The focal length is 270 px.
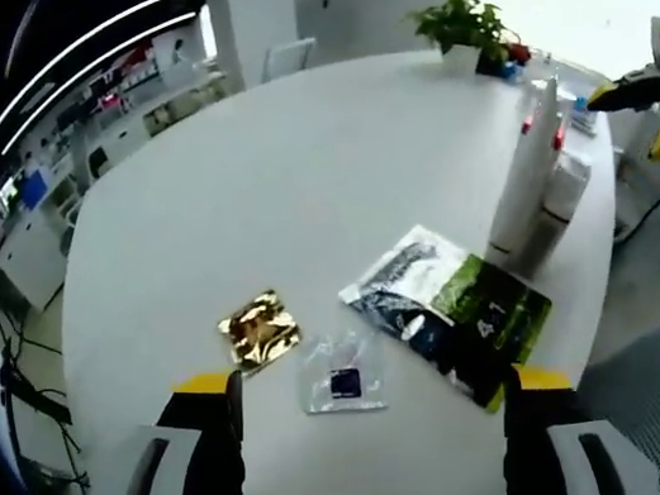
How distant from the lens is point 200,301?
9.83 inches

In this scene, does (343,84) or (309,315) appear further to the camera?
(343,84)

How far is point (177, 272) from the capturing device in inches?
11.15

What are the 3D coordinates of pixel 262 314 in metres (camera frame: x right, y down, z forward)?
(-0.061, 0.059, 0.229)

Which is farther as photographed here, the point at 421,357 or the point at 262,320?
the point at 262,320

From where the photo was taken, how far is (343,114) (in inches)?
20.18

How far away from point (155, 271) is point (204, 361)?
0.521 ft

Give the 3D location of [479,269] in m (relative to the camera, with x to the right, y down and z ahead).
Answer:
(0.135, 0.019, 0.216)

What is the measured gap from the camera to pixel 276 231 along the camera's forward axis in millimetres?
298

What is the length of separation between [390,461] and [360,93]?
73.4 centimetres

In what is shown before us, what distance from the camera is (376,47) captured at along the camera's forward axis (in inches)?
82.07

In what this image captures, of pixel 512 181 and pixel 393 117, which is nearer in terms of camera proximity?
pixel 512 181

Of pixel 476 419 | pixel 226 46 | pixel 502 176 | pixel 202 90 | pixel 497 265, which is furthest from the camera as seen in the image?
pixel 202 90

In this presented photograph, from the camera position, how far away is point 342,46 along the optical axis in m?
2.28

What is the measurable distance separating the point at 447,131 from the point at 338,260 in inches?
13.30

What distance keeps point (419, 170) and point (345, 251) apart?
6.63 inches

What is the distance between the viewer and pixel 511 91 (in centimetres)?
62.0

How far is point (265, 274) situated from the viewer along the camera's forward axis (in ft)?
0.85

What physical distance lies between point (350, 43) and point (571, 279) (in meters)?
2.97

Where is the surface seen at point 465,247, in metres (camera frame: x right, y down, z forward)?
(0.132, -0.001, 0.240)

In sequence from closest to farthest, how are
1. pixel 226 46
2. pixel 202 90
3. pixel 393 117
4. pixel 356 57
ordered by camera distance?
pixel 393 117, pixel 226 46, pixel 356 57, pixel 202 90

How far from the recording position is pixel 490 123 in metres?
0.43

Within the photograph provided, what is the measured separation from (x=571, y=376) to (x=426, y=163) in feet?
1.04
